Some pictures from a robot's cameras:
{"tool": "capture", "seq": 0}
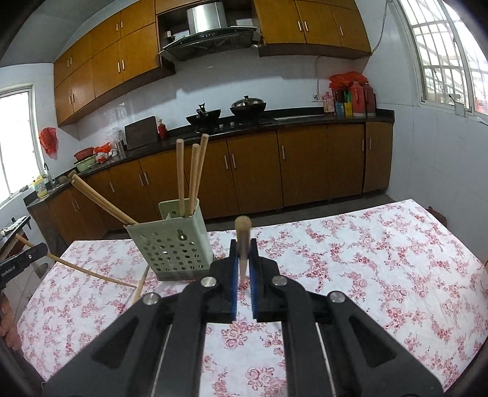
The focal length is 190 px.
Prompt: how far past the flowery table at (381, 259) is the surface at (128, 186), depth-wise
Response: 1.17 m.

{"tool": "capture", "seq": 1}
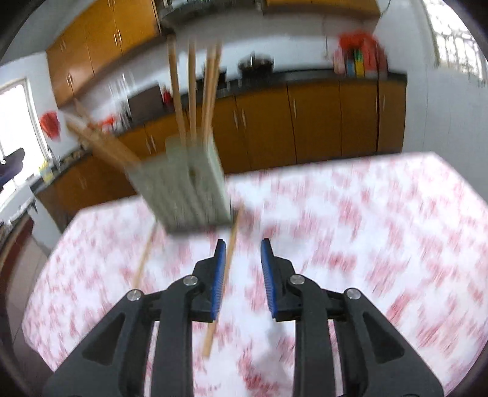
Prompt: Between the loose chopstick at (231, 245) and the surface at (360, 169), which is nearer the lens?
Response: The loose chopstick at (231, 245).

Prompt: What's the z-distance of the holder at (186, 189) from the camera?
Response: 0.25 m.

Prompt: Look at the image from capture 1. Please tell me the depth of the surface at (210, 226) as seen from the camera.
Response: 0.30 m.

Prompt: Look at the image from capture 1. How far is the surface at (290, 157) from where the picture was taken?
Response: 1.44 m.

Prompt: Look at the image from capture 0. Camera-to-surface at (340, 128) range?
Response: 1.26 m.

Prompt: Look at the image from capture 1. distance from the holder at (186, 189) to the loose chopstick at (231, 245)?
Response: 0.10 m.

